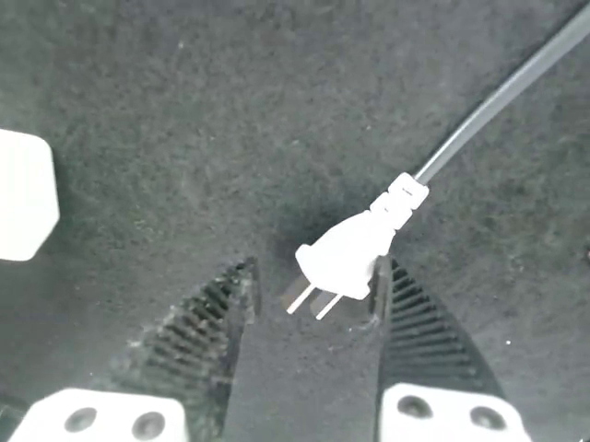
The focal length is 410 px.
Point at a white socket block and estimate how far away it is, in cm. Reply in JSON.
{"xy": [29, 209], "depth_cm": 10.7}
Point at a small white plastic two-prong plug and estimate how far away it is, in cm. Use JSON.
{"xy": [336, 264], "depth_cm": 11.4}
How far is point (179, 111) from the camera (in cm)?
10.2
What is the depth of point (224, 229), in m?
0.121
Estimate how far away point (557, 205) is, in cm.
11.2
